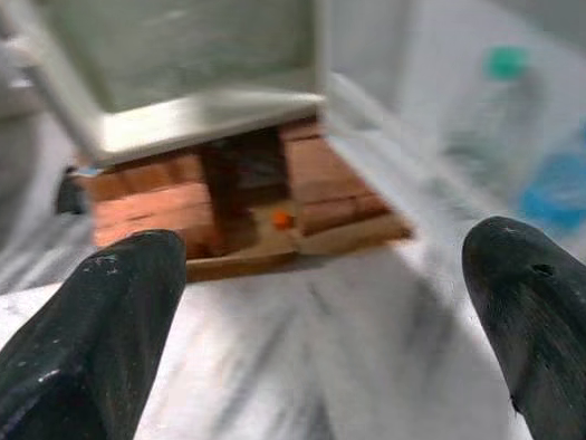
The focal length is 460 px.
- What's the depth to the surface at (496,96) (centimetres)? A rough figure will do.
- 46 centimetres or so.
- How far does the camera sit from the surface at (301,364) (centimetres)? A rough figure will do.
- I'd say 77 centimetres.
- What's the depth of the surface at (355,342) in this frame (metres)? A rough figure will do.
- 0.78 metres from the camera.
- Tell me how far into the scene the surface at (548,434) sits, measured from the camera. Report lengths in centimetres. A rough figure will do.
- It's roughly 7 centimetres from the lens.
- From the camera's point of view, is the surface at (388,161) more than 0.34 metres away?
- yes
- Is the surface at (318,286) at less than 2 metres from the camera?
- yes
